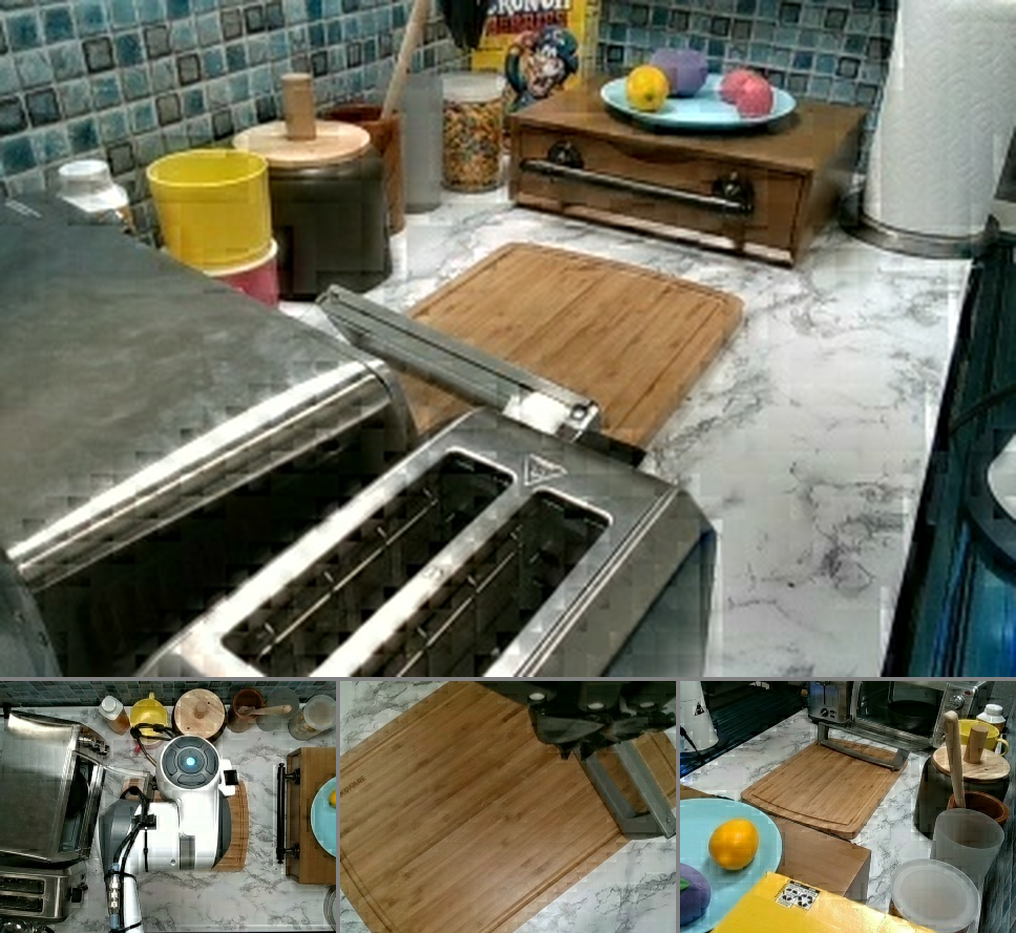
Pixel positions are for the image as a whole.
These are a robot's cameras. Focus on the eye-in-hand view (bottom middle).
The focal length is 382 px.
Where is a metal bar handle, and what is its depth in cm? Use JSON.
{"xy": [647, 790], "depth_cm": 40.0}
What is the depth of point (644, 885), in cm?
46.2
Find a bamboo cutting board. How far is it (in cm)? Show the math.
Position in the image: (475, 823)
Opposite edges: (388, 724), (525, 920)
Size in pixels = √((525 - 388)² + (920 - 724)²) = 239 px
True size ≈ 29.2 cm
Depth = focal length × true size / size in pixels = 382 × 29.2 / 239 = 46.7 cm
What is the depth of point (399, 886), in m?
0.451
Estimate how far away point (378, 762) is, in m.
0.472
